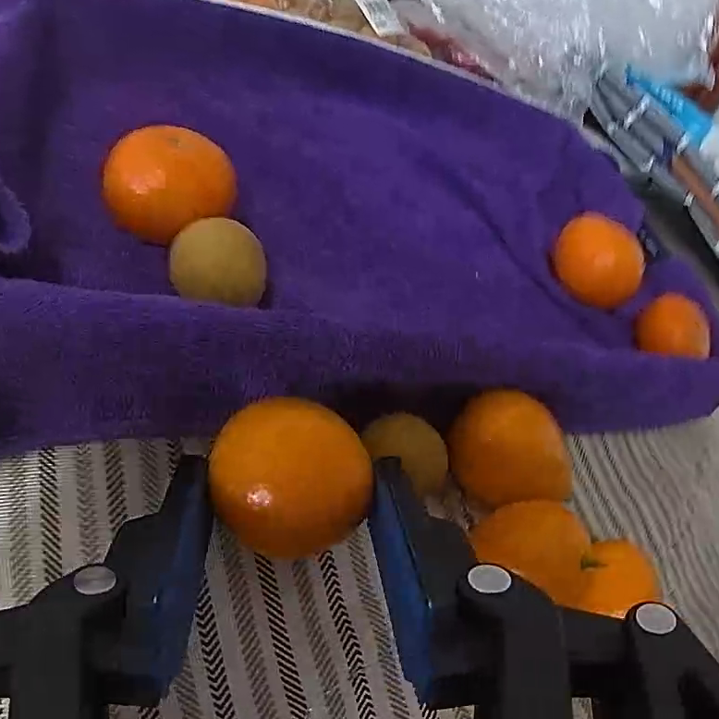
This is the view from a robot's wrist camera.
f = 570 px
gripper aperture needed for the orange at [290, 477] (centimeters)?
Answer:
3.3cm
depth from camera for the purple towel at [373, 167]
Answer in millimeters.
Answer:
247mm
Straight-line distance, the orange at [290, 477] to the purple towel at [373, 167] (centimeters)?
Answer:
17.7cm
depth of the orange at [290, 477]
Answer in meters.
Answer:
0.106m
